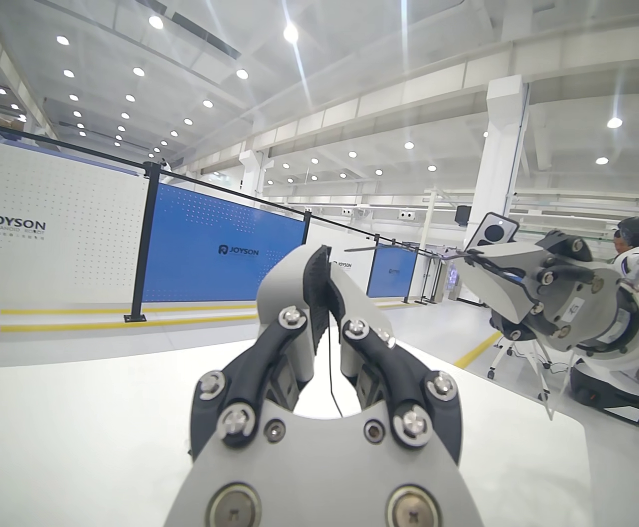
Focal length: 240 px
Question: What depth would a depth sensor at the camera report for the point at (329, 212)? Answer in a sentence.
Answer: Relative to the camera, the point at (329, 212) sits at a depth of 7.68 m.

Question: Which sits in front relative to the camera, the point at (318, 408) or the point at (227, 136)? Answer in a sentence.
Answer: Measured from the camera, the closer of the point at (318, 408) and the point at (227, 136) is the point at (318, 408).

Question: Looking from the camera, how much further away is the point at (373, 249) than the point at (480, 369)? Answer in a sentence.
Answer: Taking the point at (480, 369) as the reference, the point at (373, 249) is farther away by 1.21 m.

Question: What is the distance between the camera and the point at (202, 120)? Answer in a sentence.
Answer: The distance from the camera to the point at (202, 120) is 6.34 m.

